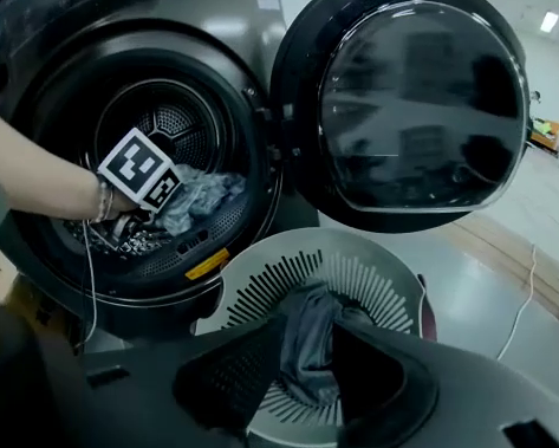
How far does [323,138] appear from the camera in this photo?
215mm

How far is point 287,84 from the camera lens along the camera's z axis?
0.207 m

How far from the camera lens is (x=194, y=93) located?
21.35 inches

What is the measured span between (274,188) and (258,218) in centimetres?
7.2

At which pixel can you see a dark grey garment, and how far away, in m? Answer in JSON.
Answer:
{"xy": [312, 338], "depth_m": 0.315}

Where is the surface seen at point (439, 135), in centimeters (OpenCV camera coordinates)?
(22.1, -13.3, 17.9)

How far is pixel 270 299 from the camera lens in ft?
1.409

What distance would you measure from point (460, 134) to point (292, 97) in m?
0.250

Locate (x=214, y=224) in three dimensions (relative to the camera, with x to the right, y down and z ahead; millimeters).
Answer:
(-140, -1, 379)

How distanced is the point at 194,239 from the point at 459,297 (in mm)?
753

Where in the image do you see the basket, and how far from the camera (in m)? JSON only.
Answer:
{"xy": [385, 285], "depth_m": 0.285}

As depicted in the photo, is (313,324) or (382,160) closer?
(382,160)

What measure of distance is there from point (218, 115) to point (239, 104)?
1.448ft

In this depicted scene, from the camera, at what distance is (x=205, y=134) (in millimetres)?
643

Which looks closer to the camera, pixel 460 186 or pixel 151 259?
pixel 460 186

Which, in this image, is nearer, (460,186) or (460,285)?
(460,186)

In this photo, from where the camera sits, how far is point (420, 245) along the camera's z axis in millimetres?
542

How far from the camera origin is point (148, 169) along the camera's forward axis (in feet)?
0.602

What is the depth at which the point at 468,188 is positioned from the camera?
0.670 ft
